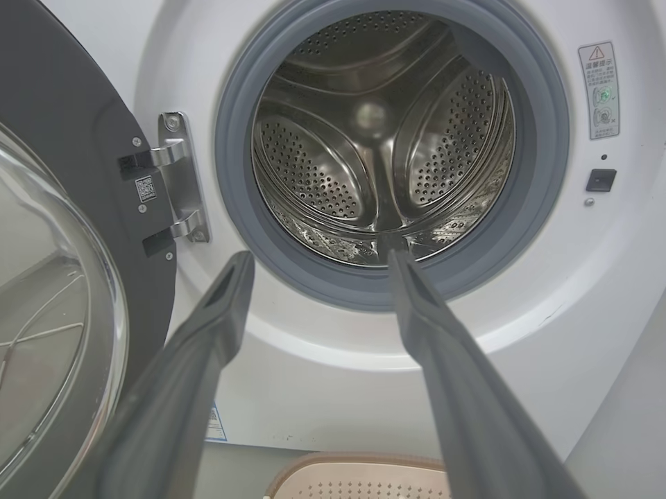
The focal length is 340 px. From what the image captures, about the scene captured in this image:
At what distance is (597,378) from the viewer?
0.425 metres

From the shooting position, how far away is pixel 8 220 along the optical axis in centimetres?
20.9

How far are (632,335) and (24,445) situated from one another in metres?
0.592

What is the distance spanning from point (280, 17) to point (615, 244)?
1.235 feet

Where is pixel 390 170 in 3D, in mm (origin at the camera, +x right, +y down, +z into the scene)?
(122, -165, 716)

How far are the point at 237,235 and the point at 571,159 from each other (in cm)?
34.0

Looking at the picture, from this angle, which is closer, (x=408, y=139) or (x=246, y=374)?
(x=246, y=374)

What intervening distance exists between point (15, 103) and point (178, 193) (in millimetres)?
164

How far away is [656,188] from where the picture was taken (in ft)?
0.976

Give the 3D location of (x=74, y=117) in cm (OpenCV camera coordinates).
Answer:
(-17.4, -8.9, 22.1)

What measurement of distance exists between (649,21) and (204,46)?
0.352m

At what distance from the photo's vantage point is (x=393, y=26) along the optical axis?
57.2 cm

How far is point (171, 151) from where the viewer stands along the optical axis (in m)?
0.314

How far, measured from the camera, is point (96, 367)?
0.256 m

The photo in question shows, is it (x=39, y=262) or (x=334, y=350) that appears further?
(x=334, y=350)

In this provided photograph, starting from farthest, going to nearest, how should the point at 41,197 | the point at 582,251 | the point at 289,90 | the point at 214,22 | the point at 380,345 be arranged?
1. the point at 289,90
2. the point at 380,345
3. the point at 582,251
4. the point at 214,22
5. the point at 41,197

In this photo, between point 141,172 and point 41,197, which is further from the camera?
point 141,172

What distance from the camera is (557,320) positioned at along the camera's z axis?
0.379 metres

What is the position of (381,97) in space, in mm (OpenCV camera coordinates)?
(93, -289, 642)

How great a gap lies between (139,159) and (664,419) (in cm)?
91.5

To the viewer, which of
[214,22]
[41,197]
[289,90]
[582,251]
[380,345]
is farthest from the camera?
[289,90]

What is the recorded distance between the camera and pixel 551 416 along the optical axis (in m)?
0.470

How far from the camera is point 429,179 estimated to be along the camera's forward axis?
0.723 metres
